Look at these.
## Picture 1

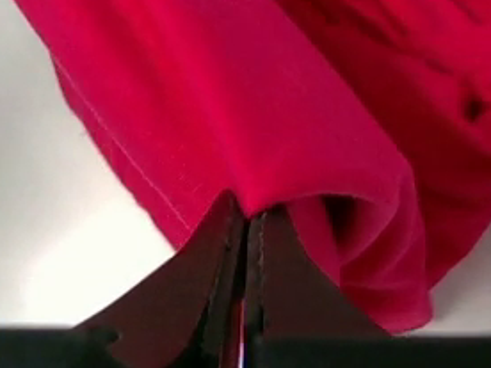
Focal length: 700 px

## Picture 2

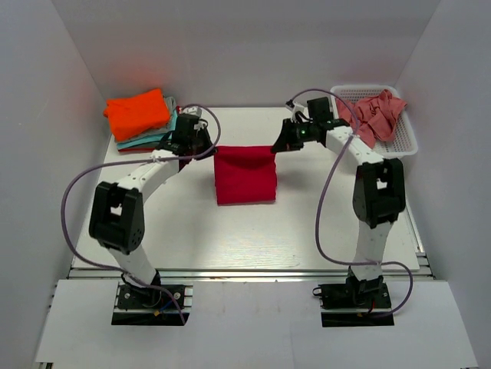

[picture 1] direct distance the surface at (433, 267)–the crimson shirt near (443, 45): 0.080 m
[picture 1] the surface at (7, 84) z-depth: 0.450 m
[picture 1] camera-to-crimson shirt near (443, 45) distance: 0.239 m
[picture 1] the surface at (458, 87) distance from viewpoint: 0.236 m
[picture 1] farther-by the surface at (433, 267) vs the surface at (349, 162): 0.104 m
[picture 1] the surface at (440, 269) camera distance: 0.251 m
